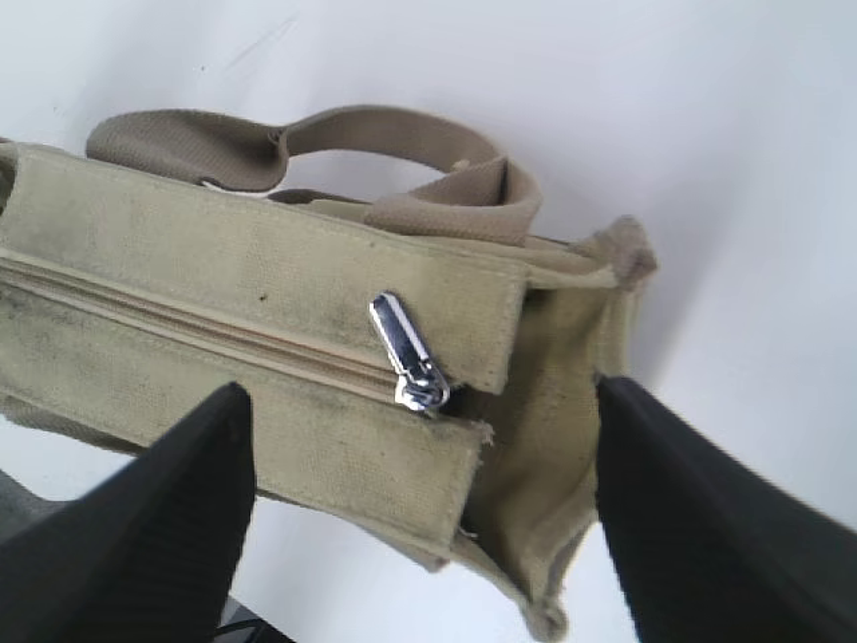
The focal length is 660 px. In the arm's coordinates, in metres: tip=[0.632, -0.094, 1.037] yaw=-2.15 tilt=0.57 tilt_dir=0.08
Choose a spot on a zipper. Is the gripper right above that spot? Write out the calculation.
Zipper: at (409, 387)
Where the gripper would land: (531, 379)
Offset right in the image ≈ -0.030 m
Offset up in the image ≈ 0.001 m
Image right, in the arm's axes = (cos(yaw), sin(yaw)) = (cos(-2.15), sin(-2.15)) = (-0.547, -0.837)
Image up, in the arm's axes = (-sin(yaw), cos(yaw)) = (0.837, -0.547)
Move = offset right * image right + offset up * image up = -0.030 * (-0.547, -0.837) + 0.001 * (0.837, -0.547) = (0.017, 0.025) m
Target = tip + move = (0.632, -0.094) + (0.017, 0.025) = (0.649, -0.069) m
Distance to move = sqrt(0.017^2 + 0.025^2) = 0.030 m
Lined up (within 0.02 m)? 0.030 >= 0.02, so no
